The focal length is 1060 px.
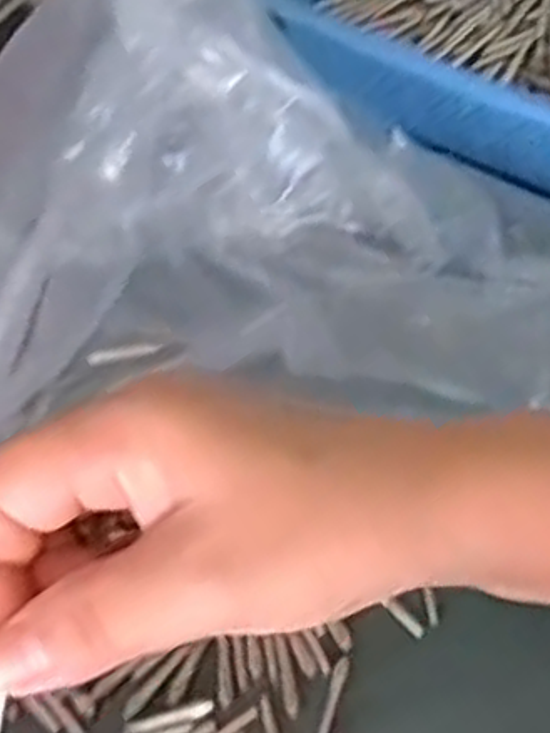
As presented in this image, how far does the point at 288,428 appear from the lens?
0.875 ft

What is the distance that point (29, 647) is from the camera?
0.26 meters

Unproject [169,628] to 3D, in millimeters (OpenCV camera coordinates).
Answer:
(-23, 59, 255)

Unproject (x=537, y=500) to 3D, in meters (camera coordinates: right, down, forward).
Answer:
(0.070, 0.035, 0.282)

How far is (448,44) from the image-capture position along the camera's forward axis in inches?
18.40

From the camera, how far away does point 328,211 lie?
13.17 inches

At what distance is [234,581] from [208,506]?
0.02 metres

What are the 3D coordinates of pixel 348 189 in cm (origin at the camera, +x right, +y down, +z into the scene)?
(2.4, -5.8, 34.1)

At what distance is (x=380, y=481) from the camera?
265 millimetres

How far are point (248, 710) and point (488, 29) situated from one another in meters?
0.30

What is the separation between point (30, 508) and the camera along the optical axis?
0.27 m

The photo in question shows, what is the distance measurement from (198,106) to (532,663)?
22.0 centimetres

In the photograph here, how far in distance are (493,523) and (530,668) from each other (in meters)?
0.12

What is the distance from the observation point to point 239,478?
0.837ft

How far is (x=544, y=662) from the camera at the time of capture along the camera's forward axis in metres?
0.37

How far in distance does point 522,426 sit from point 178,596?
4.18 inches

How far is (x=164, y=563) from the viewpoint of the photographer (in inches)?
10.09
